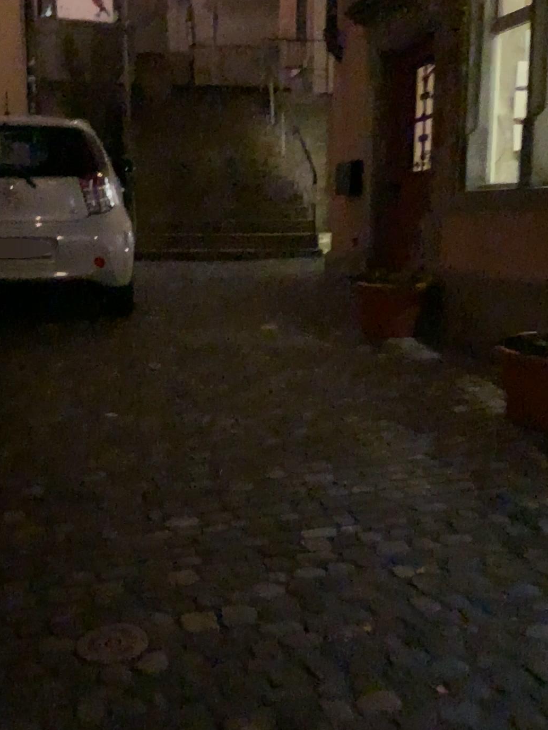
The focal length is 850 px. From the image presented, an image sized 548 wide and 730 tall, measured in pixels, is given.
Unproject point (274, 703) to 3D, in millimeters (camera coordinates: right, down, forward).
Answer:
(-1, 797, 1979)

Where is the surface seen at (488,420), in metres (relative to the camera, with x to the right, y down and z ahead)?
(1.01, 0.26, 3.98)

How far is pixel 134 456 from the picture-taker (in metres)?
3.51

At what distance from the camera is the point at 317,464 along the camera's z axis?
3422mm

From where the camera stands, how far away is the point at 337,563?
8.64 feet

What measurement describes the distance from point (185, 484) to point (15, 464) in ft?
2.45

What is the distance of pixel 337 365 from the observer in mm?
4828

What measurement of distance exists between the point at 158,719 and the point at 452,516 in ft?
4.57

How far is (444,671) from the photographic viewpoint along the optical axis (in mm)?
2085

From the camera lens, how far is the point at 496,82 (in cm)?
501

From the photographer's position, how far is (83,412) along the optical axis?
13.3ft

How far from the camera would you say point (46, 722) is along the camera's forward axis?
1909 mm

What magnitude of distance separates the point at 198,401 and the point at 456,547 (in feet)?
5.99

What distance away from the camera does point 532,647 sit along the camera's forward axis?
2.18m

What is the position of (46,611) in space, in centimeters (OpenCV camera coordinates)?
(-64, 69, 237)

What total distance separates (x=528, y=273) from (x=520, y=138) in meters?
0.76
